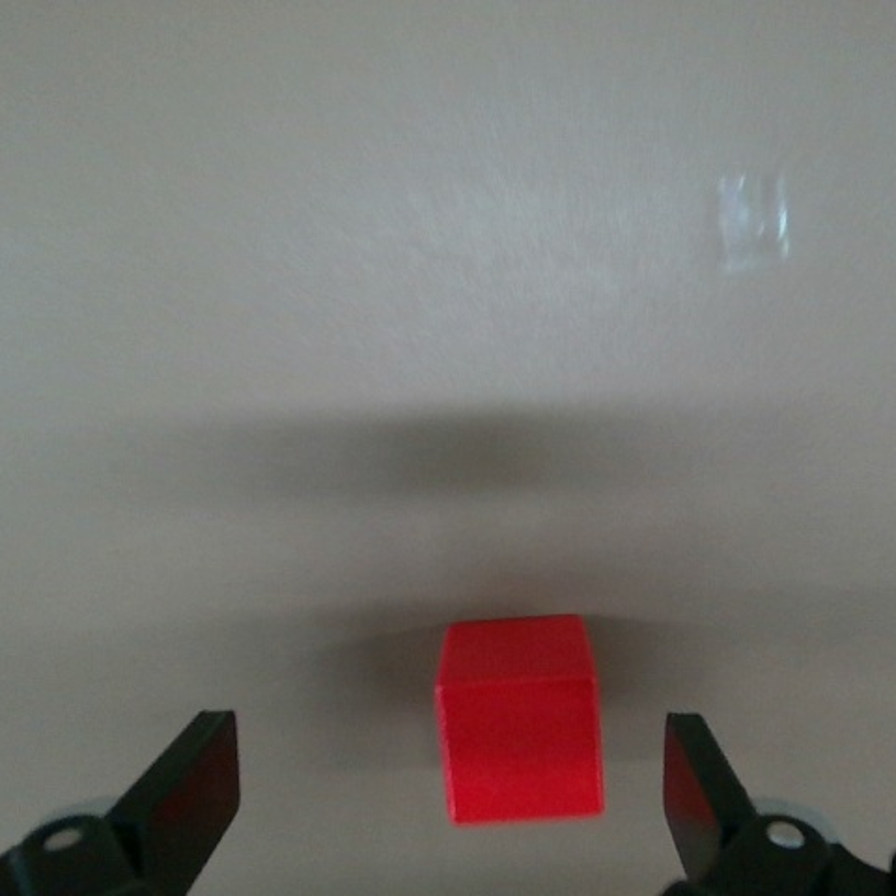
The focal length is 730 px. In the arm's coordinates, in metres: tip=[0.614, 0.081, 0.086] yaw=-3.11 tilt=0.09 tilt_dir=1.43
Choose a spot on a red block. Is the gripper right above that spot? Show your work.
Red block: pixel (516, 689)
Where the gripper would land: (473, 583)
Error right in the picture ≈ 0.014 m
Error up in the picture ≈ -0.016 m
Picture right, in the arm's axes = (cos(yaw), sin(yaw)) = (cos(-3.11), sin(-3.11)) = (-1.000, -0.032)
Picture up, in the arm's axes = (-sin(yaw), cos(yaw)) = (0.032, -1.000)
Move = error right × picture right + error up × picture up = 0.014 × (-1.000, -0.032) + (-0.016) × (0.032, -1.000) = (-0.015, 0.016) m
Target = tip + move = (0.614, 0.081) + (-0.015, 0.016) = (0.599, 0.097) m
Length of the move = √((-0.015)² + 0.016²) = 0.022 m
Lined up (within 0.02 m)? 0.022 ≥ 0.02, so no
